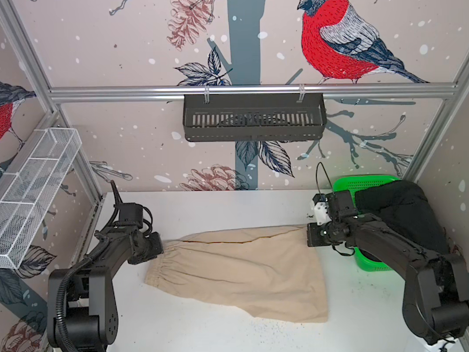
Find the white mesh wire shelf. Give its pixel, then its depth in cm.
(4, 239), 71.1 cm
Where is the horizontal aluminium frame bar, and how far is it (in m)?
(194, 92), 0.937 m
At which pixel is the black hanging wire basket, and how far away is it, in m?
(221, 117), 0.953 m
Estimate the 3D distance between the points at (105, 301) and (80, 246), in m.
0.719
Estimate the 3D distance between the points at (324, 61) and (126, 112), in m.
0.613
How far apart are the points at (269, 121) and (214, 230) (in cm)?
40.6
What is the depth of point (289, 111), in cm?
95.6
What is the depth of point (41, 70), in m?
0.885
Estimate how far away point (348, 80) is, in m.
0.947
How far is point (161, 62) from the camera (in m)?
0.905
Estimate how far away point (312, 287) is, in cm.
93.2
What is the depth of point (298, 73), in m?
0.941
